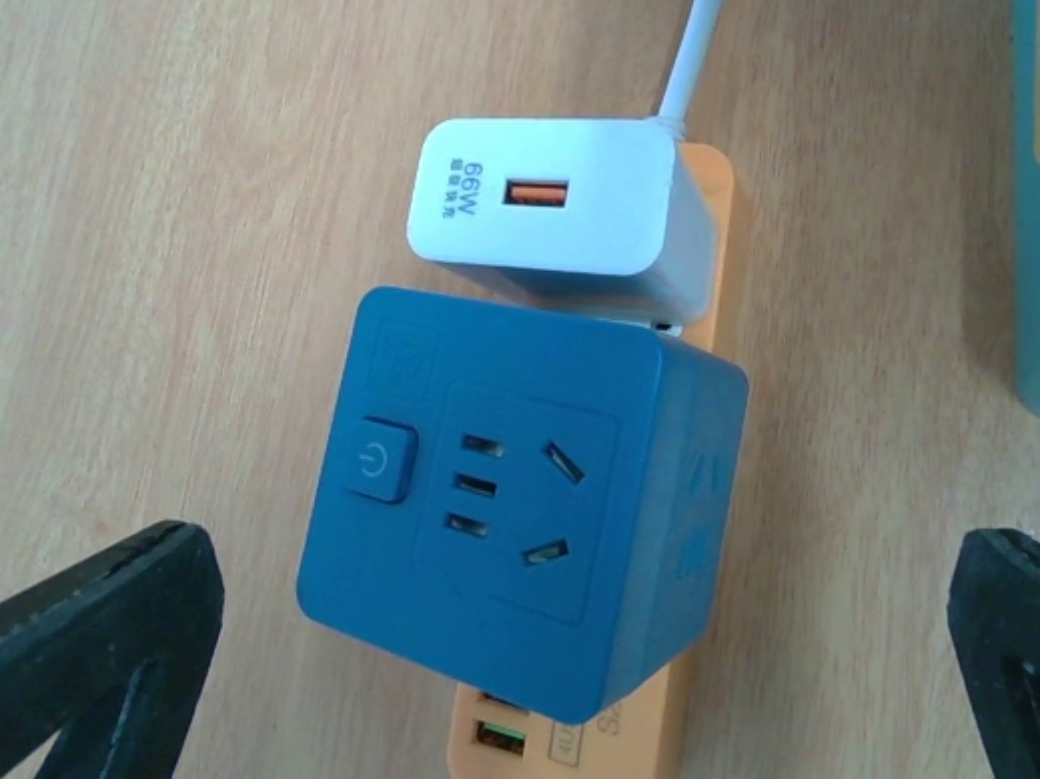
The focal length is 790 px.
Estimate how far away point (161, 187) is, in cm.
28.4
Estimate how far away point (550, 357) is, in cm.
12.3
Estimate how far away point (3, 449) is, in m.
0.288
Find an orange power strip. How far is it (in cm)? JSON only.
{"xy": [499, 739], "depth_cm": 18.2}
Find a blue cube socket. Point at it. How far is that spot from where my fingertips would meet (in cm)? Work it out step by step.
Where the fingertips would meet: pixel (586, 570), depth: about 9.5 cm
Blue cube socket: pixel (522, 497), depth: about 12.1 cm
Ahead = object depth - fingertip depth = 12.1 - 9.5 = 2.6 cm
Right of the fingertips: about -1.0 cm
Down from the fingertips: about -0.2 cm
Straight-line distance = sqrt(ahead^2 + right^2 + down^2) = sqrt(2.6^2 + (-1.0)^2 + (-0.2)^2) = 2.8 cm
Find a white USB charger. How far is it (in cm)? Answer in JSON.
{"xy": [562, 213], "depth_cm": 14.0}
